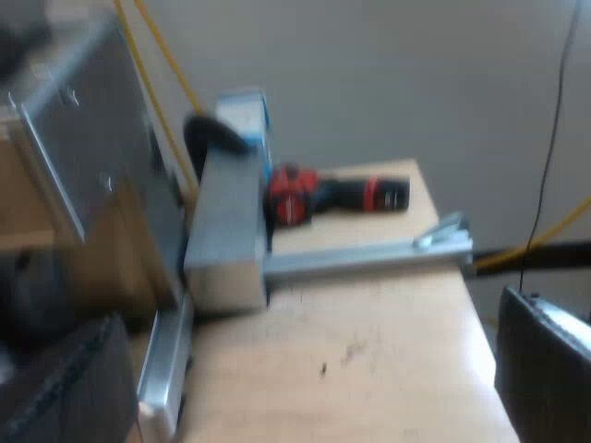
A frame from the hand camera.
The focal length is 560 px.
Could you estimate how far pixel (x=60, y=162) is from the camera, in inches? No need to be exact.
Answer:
15 in.
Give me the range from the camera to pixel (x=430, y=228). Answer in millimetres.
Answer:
660 mm.
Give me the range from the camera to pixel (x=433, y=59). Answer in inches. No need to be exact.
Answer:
47 in.
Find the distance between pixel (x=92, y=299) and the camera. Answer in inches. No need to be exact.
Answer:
22 in.
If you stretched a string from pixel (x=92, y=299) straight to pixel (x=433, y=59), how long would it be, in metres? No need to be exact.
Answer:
0.92 m.
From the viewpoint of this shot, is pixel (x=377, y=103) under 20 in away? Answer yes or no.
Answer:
No.
